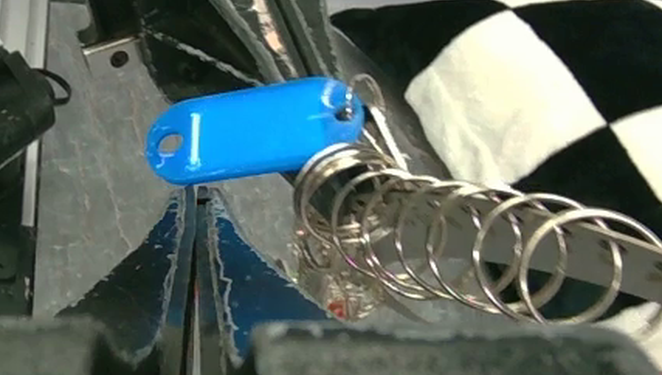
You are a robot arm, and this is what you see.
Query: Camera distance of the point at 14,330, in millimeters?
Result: Depth: 32 mm.
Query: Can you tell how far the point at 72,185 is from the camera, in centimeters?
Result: The point at 72,185 sits about 58.3 cm away.
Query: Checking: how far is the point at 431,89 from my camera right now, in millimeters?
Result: Looks like 702 mm.
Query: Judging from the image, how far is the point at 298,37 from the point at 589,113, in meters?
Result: Looks like 0.519 m.
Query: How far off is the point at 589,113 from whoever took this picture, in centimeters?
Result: It's 62.5 cm away.
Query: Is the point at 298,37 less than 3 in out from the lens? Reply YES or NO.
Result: NO.
